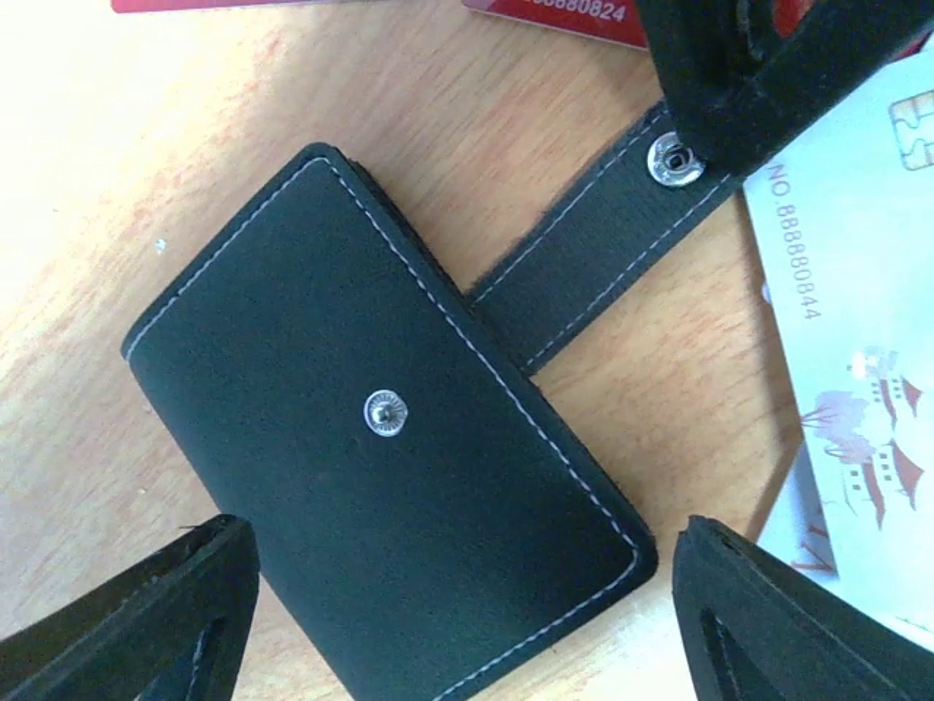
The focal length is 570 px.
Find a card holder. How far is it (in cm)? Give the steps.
Pixel: (442, 532)
Opposite edges: (210, 244), (534, 654)
Apparent size = sqrt((534 - 210)^2 + (654 - 244)^2) = 523 px
Actual size: about 10.3 cm
Distance from the camera = focal length * actual size / apparent size = 570 * 10.3 / 523 = 11.2 cm
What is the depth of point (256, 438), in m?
0.12
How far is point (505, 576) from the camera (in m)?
0.11
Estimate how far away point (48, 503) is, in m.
0.17
